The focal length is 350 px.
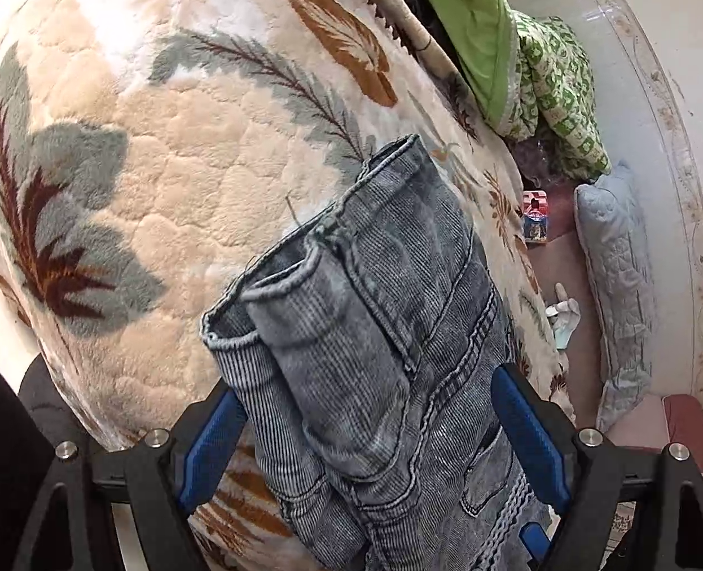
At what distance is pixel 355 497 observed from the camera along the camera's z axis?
0.349ft

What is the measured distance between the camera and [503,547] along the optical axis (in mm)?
220

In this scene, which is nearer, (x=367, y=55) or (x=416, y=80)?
(x=367, y=55)

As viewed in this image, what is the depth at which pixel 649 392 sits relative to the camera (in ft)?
3.083

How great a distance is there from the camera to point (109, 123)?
0.327 feet

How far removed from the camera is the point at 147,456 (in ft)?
0.216

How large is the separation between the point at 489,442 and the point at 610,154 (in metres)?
1.014

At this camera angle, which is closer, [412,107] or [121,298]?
[121,298]

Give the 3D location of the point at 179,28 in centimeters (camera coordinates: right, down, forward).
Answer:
(-8.7, -12.4, 11.8)

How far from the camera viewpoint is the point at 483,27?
0.407 meters

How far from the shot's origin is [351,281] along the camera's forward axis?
110 mm

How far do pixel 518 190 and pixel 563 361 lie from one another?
17.83 inches

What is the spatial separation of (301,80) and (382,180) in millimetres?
98

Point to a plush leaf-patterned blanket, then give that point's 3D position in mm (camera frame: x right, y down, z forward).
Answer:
(147, 157), at (-80, -49, 111)

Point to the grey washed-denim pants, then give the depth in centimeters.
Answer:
(373,366), 10.6 centimeters

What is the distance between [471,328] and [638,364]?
81.0 centimetres

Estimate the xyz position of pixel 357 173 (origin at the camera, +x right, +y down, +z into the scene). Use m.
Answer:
(0.003, -0.068, 0.202)

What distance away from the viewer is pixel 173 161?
0.119 meters

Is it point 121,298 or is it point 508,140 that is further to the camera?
point 508,140
